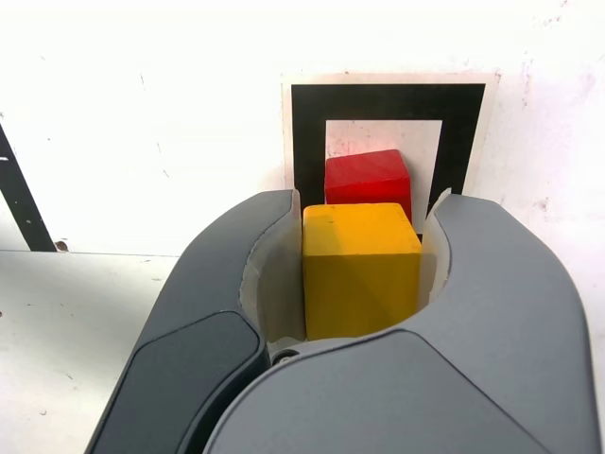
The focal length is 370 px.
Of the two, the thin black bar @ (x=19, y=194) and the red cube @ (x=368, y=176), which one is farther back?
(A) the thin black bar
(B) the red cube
(A) the thin black bar

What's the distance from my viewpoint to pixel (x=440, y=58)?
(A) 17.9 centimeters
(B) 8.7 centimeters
(A) 17.9 centimeters

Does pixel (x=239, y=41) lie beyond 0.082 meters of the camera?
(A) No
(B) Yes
(B) Yes

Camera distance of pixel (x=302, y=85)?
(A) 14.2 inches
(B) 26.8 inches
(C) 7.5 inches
(C) 7.5 inches

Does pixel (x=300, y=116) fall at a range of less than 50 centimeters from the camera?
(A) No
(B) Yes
(B) Yes

